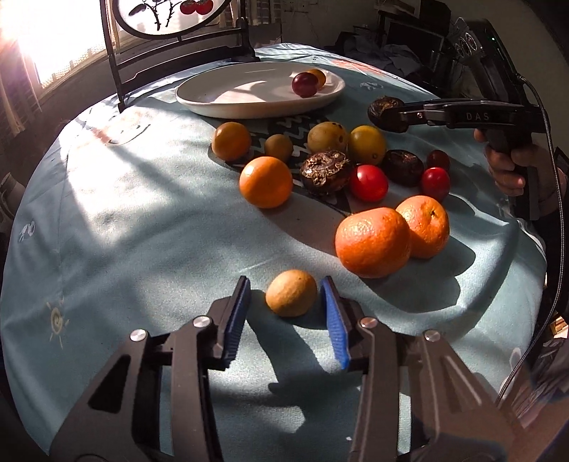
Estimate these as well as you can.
Q: Is the surface at 368,121 set back farther from the camera than the surface at 308,236? Yes or no?
A: yes
Q: How far does the surface at 263,71 lie from the point of view of this shot, in inches?
A: 14 inches
Q: How far away from the viewer does the surface at 193,134 sit, in inches?
A: 9 inches
Q: The surface at 288,295 — depth, in inches?
A: 4 inches
Q: the depth at the surface at 242,119, in inches?
A: 10 inches
